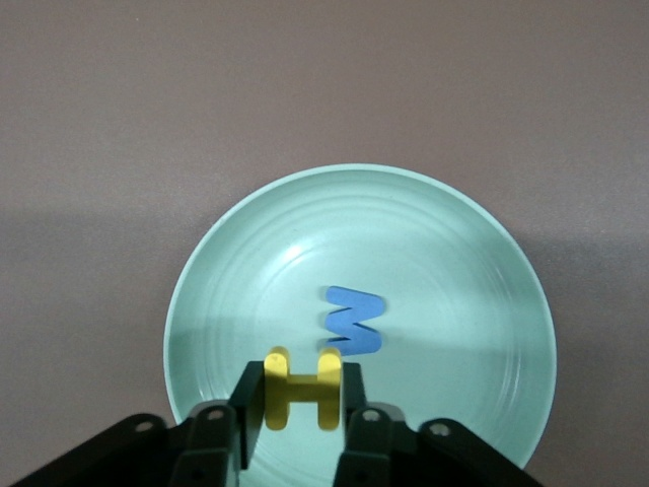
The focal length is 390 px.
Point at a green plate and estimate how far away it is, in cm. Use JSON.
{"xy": [467, 352], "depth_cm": 21.4}
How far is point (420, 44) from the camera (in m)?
0.219
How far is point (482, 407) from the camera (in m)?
0.211
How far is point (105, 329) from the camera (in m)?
0.237
